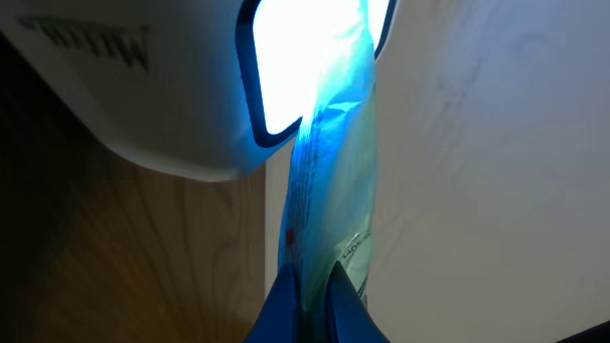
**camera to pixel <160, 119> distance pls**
About 10.0 cm.

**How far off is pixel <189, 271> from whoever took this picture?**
Roughly 27.5 cm.

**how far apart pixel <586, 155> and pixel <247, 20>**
Approximately 23.8 cm.

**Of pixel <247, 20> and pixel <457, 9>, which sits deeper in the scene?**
Pixel <457, 9>.

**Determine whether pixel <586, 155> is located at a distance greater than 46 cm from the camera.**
no

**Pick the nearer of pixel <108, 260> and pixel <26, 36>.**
pixel <26, 36>

